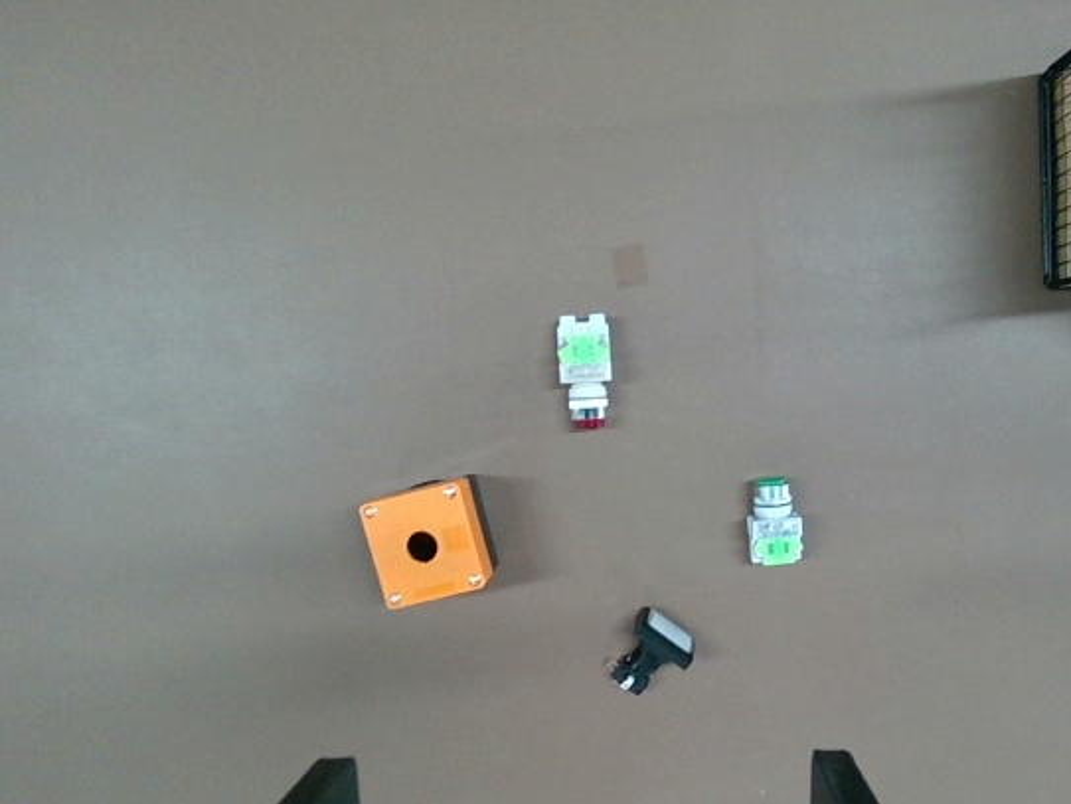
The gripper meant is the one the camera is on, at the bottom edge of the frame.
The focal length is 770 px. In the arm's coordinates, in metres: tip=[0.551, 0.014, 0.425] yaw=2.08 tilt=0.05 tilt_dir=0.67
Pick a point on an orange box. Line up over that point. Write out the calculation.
Orange box: at (427, 534)
Spot straight below the gripper: (621, 489)
Error right in the picture: about -0.137 m
Error up in the picture: about -0.022 m
Picture right, in the arm's axes = (cos(yaw), sin(yaw)) = (cos(2.08), sin(2.08)) = (-0.487, 0.873)
Picture up, in the arm's axes = (-sin(yaw), cos(yaw)) = (-0.873, -0.487)
Move = error right * picture right + error up * picture up = -0.137 * (-0.487, 0.873) + (-0.022) * (-0.873, -0.487) = (0.086, -0.109) m
Target = tip + move = (0.551, 0.014) + (0.086, -0.109) = (0.637, -0.095) m
Distance to move = sqrt(0.086^2 + (-0.109)^2) = 0.139 m
Lined up already (within 0.02 m)? 0.139 >= 0.02, so no
